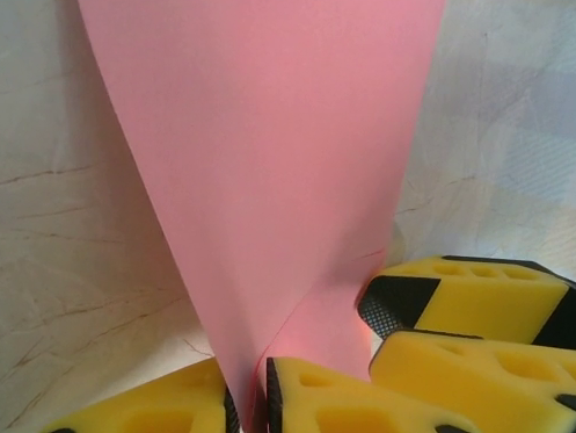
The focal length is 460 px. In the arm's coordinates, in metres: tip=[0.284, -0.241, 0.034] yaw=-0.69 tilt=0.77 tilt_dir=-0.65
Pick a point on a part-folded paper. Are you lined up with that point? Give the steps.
Part-folded paper: at (267, 159)
Going straight down, the gripper lands at: (222, 355)
Gap right in the picture ≈ 0.019 m
Gap up in the picture ≈ 0.039 m
Picture right, in the arm's axes = (cos(yaw), sin(yaw)) = (cos(-0.69), sin(-0.69)) = (0.771, -0.637)
Picture up, in the arm's axes = (-sin(yaw), cos(yaw)) = (0.637, 0.771)
Move = gap right × picture right + gap up × picture up = 0.019 × (0.771, -0.637) + 0.039 × (0.637, 0.771) = (0.039, 0.018) m
New position = tip + move = (0.284, -0.241) + (0.039, 0.018) = (0.323, -0.223) m
Distance to move = √(0.039² + 0.018²) = 0.043 m
Lined up (within 0.02 m)? 0.043 ≥ 0.02, so no
